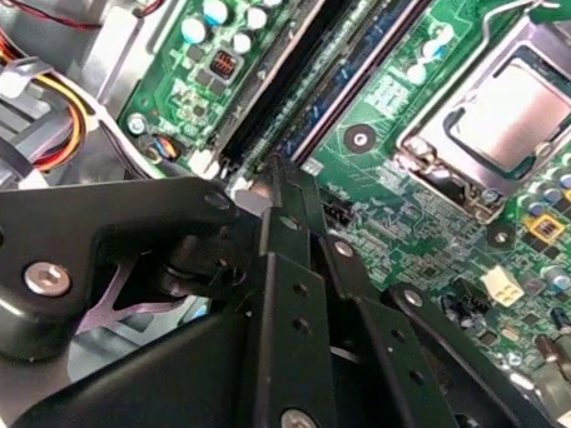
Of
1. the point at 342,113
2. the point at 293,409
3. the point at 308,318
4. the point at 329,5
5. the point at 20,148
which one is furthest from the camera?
the point at 342,113

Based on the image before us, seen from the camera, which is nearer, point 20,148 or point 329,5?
point 20,148

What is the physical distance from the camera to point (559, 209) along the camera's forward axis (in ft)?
0.67

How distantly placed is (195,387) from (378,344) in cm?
3.7

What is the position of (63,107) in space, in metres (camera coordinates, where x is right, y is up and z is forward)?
(-0.077, 0.037, 0.166)

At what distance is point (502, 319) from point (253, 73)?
0.16 metres

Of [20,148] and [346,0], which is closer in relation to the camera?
[20,148]

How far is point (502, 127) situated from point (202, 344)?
0.15 meters

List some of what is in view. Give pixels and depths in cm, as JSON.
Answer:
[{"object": "black slot rails", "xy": [281, 74], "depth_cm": 17.0}, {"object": "processor socket", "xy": [509, 114], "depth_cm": 18.2}]

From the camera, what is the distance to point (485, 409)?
0.335ft

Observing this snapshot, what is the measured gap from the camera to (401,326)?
0.335 feet

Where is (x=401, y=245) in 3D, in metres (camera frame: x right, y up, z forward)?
(0.049, -0.014, 0.215)

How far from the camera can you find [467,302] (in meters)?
0.23

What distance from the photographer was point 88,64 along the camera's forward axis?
18.2cm

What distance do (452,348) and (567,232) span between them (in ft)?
0.43

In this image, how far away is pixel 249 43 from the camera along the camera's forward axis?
6.43 inches

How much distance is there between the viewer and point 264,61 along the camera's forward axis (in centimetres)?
16.7

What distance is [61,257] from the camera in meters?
0.08
